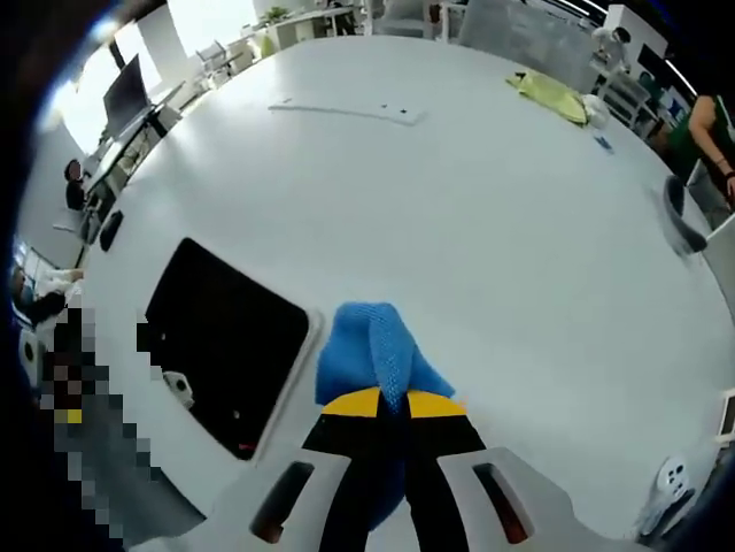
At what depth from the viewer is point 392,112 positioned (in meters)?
0.300

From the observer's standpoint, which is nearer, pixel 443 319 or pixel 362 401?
pixel 362 401

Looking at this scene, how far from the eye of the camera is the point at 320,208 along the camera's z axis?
0.238m

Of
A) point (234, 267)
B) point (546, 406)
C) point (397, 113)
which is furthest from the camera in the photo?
point (397, 113)

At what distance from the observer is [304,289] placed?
0.207 metres

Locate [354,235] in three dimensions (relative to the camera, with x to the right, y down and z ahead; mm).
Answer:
(-26, -43, 224)

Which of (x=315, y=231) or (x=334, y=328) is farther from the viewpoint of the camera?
(x=315, y=231)

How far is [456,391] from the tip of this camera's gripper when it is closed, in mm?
71

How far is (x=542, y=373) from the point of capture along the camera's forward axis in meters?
0.169

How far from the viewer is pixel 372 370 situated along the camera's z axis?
0.116 m

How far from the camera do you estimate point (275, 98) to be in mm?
359

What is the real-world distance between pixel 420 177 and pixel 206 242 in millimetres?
264

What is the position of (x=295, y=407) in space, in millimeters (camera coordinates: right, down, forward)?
(-71, 104, 171)

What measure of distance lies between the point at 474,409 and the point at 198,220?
1.250ft

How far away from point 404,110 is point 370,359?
13.77 inches

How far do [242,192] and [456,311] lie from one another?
0.284 metres

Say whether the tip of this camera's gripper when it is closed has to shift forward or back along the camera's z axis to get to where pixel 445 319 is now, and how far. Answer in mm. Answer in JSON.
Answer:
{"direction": "forward", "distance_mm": 64}

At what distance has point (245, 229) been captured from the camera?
23.6cm

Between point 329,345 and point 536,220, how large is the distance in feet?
0.800

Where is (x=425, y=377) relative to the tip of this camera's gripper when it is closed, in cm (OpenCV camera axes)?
(1.1, -0.6, -1.0)

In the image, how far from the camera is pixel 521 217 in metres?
0.224

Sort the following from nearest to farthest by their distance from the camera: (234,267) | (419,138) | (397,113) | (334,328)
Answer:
(334,328), (234,267), (419,138), (397,113)

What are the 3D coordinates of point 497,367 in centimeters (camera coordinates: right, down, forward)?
(9.5, 7.1, 17.5)

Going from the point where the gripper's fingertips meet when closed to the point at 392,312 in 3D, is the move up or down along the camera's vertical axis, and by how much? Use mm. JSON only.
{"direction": "up", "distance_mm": 39}

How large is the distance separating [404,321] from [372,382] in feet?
0.277

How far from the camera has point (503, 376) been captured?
6.75 inches
